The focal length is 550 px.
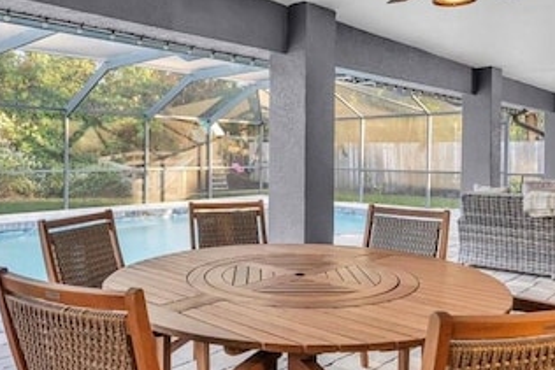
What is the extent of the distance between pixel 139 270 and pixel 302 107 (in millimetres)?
2758

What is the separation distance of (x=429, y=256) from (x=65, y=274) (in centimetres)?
163

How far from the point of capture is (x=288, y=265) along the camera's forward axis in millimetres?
2289

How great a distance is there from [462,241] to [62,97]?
8.28 m

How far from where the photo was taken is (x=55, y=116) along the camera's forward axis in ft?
33.3

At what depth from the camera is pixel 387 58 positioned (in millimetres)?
6010

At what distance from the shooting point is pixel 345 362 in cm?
314

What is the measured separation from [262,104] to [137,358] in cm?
1066

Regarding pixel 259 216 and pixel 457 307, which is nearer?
pixel 457 307

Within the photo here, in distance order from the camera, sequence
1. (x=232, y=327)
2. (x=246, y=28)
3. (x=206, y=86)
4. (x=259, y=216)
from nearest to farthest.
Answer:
1. (x=232, y=327)
2. (x=259, y=216)
3. (x=246, y=28)
4. (x=206, y=86)

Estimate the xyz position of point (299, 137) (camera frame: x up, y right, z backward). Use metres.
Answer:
(0.40, 0.18, -4.65)

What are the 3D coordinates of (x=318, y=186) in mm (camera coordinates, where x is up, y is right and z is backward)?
(-12, 343, -4738)

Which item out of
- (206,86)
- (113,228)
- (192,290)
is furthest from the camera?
(206,86)

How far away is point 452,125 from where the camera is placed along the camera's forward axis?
36.9 feet

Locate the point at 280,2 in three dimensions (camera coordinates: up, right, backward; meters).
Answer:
(1.52, 0.01, -4.56)

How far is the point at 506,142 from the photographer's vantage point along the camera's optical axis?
12207 millimetres

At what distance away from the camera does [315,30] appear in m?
4.67

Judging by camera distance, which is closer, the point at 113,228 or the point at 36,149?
the point at 113,228

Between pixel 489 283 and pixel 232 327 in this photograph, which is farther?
pixel 489 283

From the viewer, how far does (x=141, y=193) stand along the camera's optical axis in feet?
35.5

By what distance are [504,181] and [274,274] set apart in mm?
11145

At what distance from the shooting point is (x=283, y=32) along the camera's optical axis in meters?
4.66

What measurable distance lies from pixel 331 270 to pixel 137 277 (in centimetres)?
74
